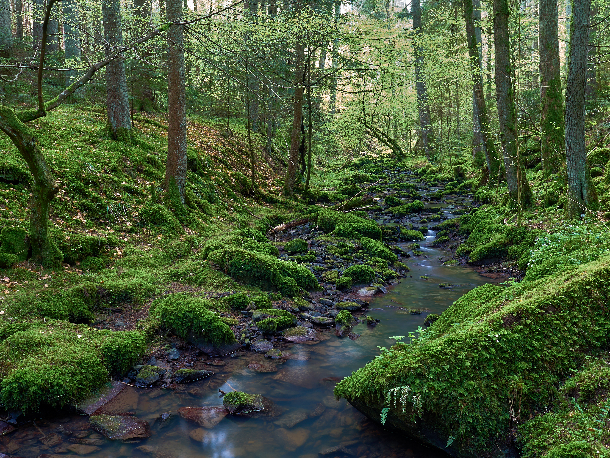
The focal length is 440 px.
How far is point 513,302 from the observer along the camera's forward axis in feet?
14.2

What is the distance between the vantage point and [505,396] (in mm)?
3543

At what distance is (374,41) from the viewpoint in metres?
12.6

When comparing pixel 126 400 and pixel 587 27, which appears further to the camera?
pixel 587 27

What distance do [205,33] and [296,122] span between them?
7298 mm

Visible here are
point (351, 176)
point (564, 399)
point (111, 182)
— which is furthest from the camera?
point (351, 176)

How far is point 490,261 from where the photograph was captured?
917cm

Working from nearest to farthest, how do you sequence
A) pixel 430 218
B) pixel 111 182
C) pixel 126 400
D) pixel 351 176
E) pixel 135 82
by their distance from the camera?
pixel 126 400 < pixel 111 182 < pixel 430 218 < pixel 135 82 < pixel 351 176

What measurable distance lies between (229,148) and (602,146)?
1138 centimetres

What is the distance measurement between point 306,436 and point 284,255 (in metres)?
5.89

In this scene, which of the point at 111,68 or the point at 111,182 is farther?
the point at 111,68

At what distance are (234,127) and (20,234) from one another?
45.8ft

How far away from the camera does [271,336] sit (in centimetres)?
622

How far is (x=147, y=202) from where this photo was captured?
9.69 meters

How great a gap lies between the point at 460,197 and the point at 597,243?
11.5 meters

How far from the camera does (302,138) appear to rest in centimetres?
1571

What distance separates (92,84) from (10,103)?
4.60m

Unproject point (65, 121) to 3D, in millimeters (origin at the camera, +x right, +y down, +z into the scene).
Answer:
(-6657, -2982, 12082)

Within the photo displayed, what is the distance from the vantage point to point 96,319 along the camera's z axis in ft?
19.7

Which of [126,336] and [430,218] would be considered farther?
[430,218]

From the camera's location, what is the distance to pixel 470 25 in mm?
12826

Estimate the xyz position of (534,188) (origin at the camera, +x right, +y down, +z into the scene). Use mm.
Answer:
(6082, -1077, 11770)

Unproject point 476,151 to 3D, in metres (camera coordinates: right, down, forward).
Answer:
(7.64, -3.46, 19.71)
